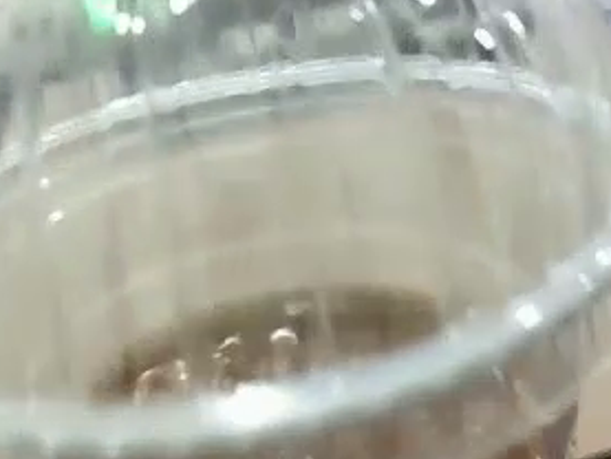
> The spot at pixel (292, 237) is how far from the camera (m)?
I'd say 0.076 m.
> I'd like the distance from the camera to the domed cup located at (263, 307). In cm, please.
Roughly 7.6 cm from the viewpoint.
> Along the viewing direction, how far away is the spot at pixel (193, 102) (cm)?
7.8 cm from the camera.
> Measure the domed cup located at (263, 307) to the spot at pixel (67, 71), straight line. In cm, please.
About 3.1 cm.
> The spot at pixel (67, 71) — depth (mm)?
78 mm, roughly.
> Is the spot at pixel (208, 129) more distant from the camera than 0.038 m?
yes
